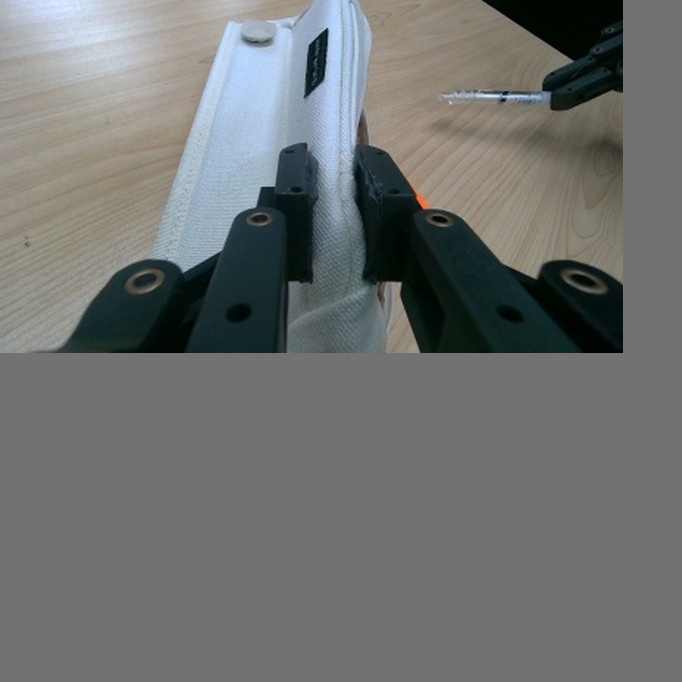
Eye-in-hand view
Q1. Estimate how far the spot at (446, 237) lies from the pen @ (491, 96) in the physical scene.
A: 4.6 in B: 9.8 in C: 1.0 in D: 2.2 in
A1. B

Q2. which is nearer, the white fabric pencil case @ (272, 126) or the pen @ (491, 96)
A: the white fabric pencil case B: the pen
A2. A

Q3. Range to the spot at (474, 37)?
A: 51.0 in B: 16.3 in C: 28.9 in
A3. B

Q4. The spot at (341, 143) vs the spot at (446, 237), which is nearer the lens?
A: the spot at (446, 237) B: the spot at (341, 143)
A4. A

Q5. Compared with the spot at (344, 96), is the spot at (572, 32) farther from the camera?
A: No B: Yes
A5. B

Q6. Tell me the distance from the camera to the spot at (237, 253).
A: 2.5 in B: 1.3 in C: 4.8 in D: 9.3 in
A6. A

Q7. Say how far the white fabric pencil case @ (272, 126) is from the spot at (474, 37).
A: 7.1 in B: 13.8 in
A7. B

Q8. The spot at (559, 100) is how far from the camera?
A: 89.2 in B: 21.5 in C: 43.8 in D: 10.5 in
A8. D

